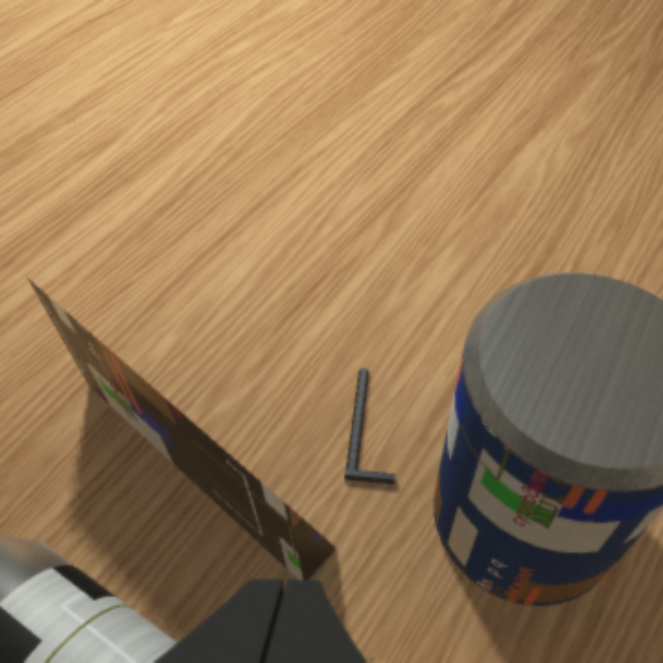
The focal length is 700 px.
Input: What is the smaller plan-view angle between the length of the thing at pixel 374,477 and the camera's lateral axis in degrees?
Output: Approx. 82°
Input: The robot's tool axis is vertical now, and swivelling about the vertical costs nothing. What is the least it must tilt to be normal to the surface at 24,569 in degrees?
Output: Approx. 37°
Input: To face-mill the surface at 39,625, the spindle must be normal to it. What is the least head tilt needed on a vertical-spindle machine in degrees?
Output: Approx. 14°
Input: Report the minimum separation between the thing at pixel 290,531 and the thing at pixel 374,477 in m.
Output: Approx. 0.023 m
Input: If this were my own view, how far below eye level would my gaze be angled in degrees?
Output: Approx. 53°
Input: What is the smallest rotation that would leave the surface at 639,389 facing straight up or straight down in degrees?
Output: Approx. 0°
